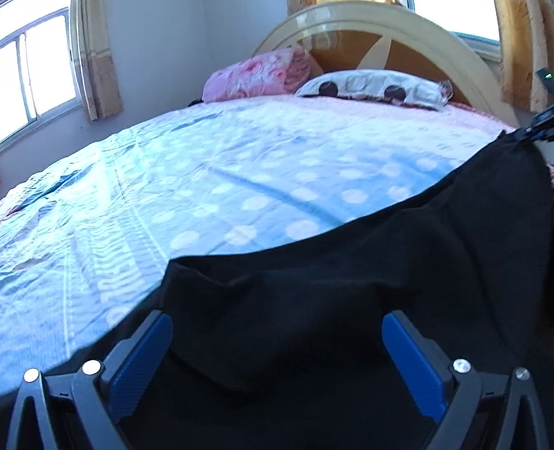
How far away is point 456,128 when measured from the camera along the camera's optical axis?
0.417 m

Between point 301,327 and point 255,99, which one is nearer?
point 301,327

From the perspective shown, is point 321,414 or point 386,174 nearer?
point 321,414

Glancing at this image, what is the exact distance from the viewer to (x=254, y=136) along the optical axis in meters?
0.512

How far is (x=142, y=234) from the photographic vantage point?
10.41 inches

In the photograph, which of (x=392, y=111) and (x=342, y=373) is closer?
(x=342, y=373)

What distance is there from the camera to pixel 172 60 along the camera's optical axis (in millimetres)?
1789

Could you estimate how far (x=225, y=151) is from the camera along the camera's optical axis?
44.9 cm

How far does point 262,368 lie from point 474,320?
15.6cm

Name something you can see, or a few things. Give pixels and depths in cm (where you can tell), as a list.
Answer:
- wooden headboard (371, 19)
- bed (201, 172): 38.5 cm
- patterned pillow (375, 85): 77.7 cm
- pink pillow (259, 73): 110.8 cm

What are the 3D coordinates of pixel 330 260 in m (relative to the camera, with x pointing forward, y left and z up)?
(0.202, -0.043, -0.028)

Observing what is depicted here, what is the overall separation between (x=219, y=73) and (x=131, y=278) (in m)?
1.405

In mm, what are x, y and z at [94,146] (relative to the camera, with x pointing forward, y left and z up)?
(901, 827, 371)

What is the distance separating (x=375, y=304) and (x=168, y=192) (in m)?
0.315

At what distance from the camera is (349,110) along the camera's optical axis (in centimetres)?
70.7

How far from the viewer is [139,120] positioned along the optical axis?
1.821m

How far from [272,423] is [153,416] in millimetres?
69

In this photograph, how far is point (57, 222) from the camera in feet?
1.072
